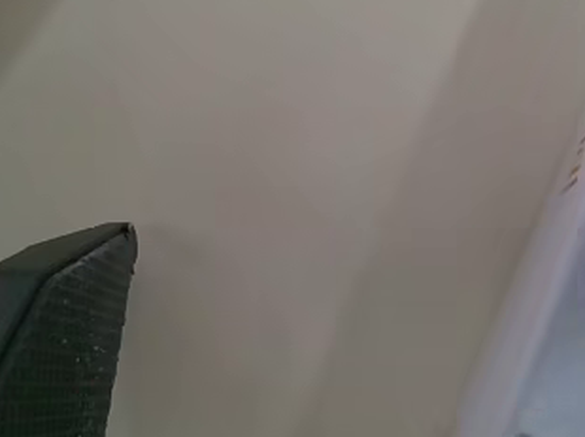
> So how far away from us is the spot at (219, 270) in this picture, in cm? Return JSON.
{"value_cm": 10.8}
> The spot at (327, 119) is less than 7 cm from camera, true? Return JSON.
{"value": false}
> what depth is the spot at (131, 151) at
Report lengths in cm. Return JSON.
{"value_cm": 11.1}
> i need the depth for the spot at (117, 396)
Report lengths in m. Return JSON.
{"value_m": 0.103}
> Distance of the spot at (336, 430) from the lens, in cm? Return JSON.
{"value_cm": 10.5}
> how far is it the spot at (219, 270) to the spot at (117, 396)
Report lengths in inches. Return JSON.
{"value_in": 0.9}
